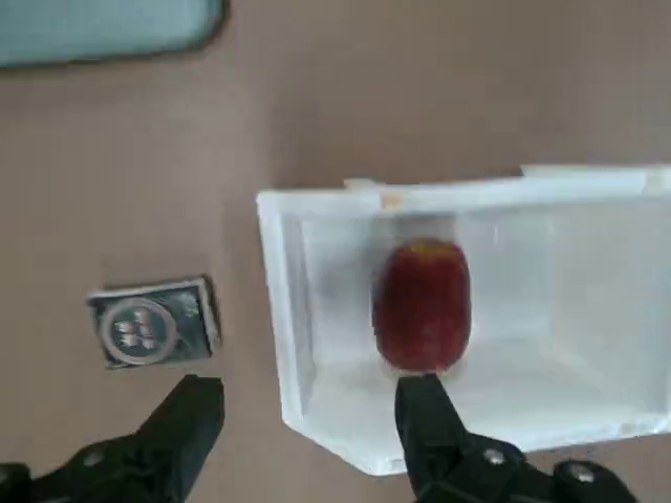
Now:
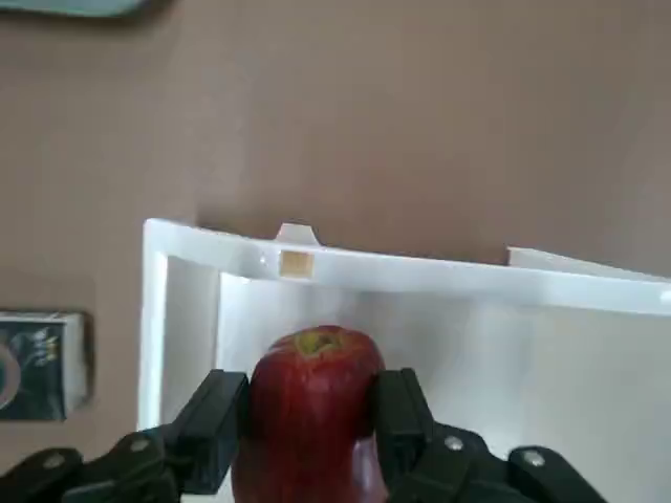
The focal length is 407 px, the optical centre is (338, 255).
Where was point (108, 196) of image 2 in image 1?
[207, 183]
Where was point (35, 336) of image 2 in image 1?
[181, 298]
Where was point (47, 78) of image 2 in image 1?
[145, 99]
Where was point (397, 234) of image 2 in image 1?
[433, 173]
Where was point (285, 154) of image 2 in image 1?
[337, 125]
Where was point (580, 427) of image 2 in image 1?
[594, 294]
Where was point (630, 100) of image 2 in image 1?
[607, 27]
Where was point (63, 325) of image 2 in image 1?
[197, 287]
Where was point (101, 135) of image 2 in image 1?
[193, 137]
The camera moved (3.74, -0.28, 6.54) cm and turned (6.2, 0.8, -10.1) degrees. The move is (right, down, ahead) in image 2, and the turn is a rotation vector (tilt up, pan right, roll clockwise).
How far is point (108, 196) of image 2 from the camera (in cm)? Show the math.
Match in image 1: (207, 183)
Lens distortion: small
With the camera's turn undone = (207, 183) rotated by (-6.2, -0.8, 10.1) degrees = (214, 205)
Parallax in x = 214 - 108 = 106 px
Pixels from centre = 214 - 338 = -124 px
Depth = (focal length * move right - pixels from centre * move ahead) / parallax = (407 * 3.74 - (-124) * 6.54) / 106 = (1522.18 - (-810.96)) / 106 = 2333.14 / 106 = 22.0 cm
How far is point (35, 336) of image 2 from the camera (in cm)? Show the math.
Match in image 1: (181, 298)
Lens distortion: small
With the camera's turn undone = (181, 298) rotated by (-6.2, -0.8, 10.1) degrees = (163, 314)
Parallax in x = 163 - 35 = 128 px
Pixels from centre = 163 - 338 = -175 px
Depth = (focal length * move right - pixels from centre * move ahead) / parallax = (407 * 3.74 - (-175) * 6.54) / 128 = (1522.18 - (-1144.5)) / 128 = 2666.68 / 128 = 20.8 cm
